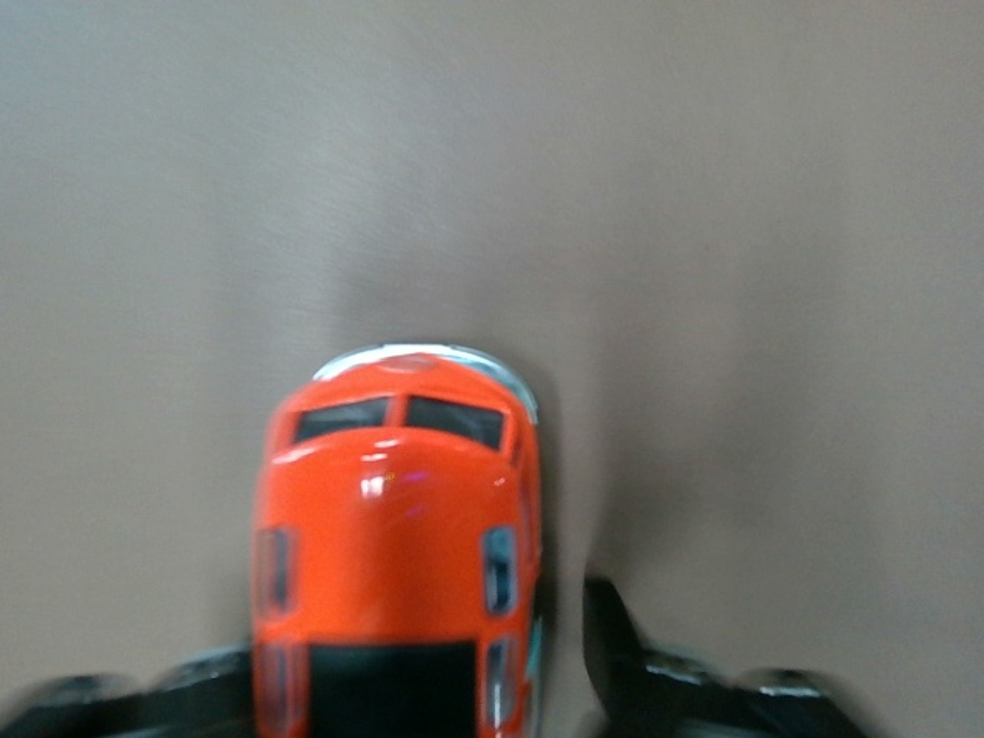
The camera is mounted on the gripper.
The move that takes the tool tip to the bus @ (400,563), in its own frame, is 0.004m to the left, 0.040m up and 0.070m back.
